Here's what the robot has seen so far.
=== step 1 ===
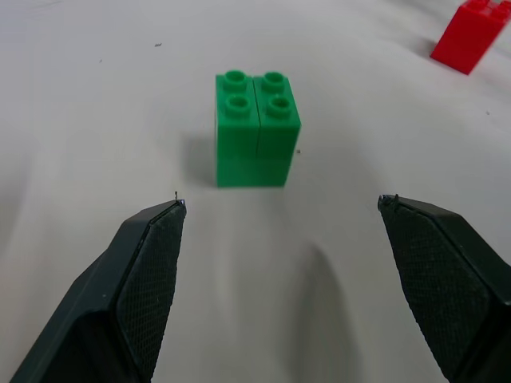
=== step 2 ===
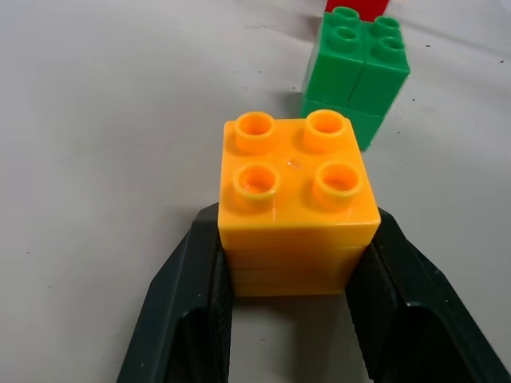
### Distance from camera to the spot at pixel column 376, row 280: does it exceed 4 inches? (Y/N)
N

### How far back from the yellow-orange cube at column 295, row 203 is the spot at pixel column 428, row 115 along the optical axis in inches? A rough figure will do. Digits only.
3

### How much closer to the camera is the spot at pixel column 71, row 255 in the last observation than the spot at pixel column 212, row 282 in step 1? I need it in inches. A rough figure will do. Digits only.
1

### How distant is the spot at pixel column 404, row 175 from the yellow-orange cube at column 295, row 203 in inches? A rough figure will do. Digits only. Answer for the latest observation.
3

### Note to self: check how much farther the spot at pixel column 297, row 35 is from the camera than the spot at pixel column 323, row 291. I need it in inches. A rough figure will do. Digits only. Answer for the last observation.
4

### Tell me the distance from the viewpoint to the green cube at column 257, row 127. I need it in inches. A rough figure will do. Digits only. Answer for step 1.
5

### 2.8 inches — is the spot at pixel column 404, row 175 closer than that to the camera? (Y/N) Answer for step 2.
N

